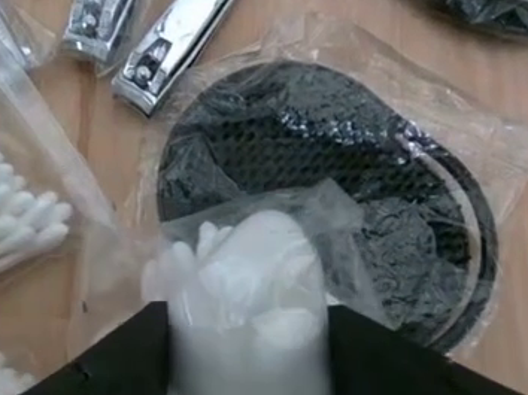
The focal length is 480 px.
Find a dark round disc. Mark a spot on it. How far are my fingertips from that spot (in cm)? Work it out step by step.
Where the fingertips would meet: pixel (241, 318), depth ≈ 10.9 cm
Dark round disc: pixel (287, 128), depth ≈ 13.6 cm
Ahead = object depth - fingertip depth = 13.6 - 10.9 = 2.7 cm
Right of the fingertips ≈ 1.6 cm
Down from the fingertips ≈ -4.9 cm
Straight-line distance = √(ahead² + right² + down²) = √(2.7² + 1.6² + (-4.9)²) = 5.8 cm
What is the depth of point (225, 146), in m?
0.134
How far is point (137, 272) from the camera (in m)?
0.130
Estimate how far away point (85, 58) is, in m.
0.140
